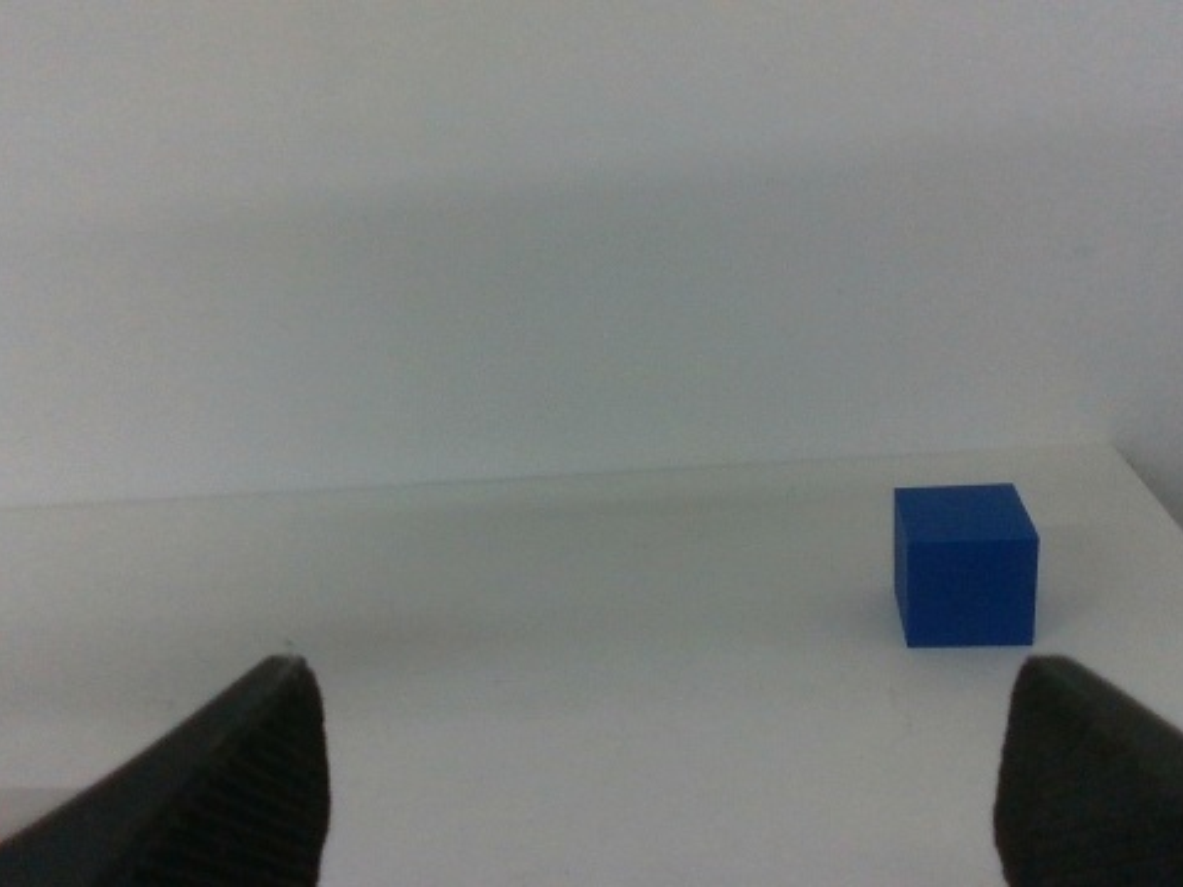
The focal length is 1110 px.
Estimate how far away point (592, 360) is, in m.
0.644
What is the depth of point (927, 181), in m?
0.587
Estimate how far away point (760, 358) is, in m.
0.633
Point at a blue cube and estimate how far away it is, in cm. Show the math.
Location: (962, 526)
Opposite edges: (967, 486), (967, 644)
Size in the image = 644 - 486 = 158 px
True size ≈ 6.6 cm
Depth = focal length × true size / size in the image = 1110 × 6.6 / 158 = 46.4 cm
